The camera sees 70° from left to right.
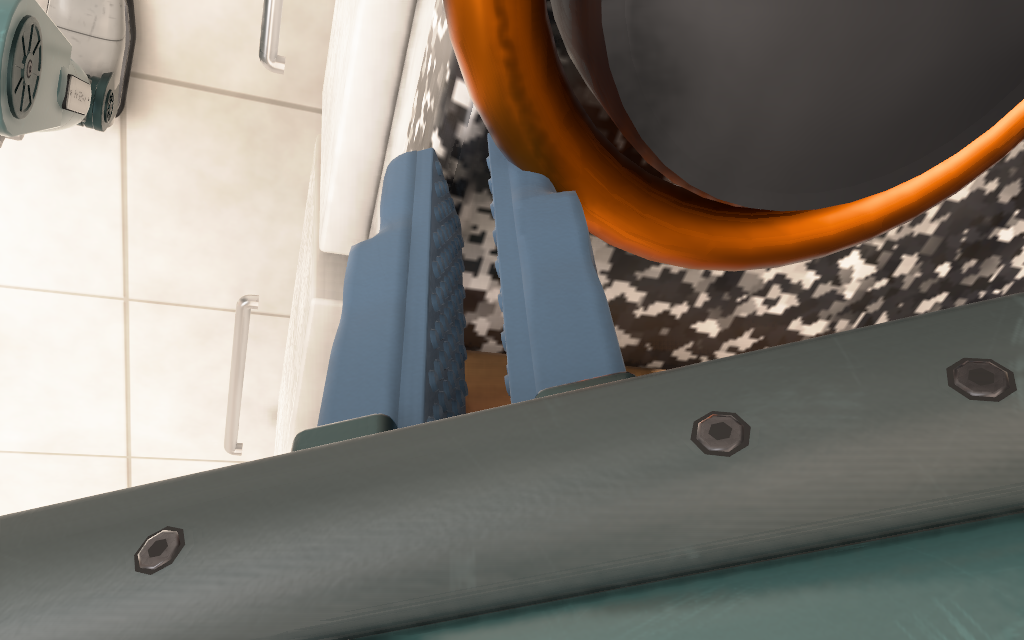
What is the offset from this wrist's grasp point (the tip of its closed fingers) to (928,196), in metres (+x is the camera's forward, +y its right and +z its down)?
(-0.005, 0.090, 0.004)

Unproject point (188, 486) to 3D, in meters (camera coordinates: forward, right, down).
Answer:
(0.071, -0.031, 0.016)

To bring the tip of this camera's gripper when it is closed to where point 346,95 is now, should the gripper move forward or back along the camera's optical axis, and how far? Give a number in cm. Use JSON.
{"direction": "forward", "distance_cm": 39.8}

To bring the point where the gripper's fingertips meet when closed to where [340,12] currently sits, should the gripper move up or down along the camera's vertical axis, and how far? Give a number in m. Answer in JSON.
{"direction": "up", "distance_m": 0.271}

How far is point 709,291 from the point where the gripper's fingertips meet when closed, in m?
0.070

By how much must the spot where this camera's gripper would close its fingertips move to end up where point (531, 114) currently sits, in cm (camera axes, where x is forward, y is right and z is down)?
(-3.2, 1.1, -0.5)

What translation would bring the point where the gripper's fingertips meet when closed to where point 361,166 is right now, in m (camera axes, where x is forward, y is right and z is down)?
(0.434, -0.113, -0.095)

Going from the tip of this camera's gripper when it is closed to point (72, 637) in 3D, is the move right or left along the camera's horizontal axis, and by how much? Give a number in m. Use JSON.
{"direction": "left", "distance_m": 0.029}

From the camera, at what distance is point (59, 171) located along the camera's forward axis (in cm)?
103.7

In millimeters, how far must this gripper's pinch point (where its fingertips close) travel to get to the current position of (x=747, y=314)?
85

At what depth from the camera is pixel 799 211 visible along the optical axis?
14.4 centimetres

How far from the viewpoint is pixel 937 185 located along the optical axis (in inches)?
5.63

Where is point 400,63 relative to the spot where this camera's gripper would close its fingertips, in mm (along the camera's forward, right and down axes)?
(390, -75, -162)

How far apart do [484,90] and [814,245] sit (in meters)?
0.075

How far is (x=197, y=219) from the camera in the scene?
3.681 ft

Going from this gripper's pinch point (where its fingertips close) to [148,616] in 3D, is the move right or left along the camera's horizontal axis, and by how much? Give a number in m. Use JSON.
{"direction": "left", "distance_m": 0.022}

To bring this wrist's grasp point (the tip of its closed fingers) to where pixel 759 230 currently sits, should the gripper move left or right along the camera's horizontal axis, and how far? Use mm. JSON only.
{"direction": "right", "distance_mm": 56}

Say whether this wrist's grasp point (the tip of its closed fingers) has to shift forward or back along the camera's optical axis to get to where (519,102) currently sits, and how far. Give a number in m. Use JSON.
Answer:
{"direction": "back", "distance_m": 0.034}
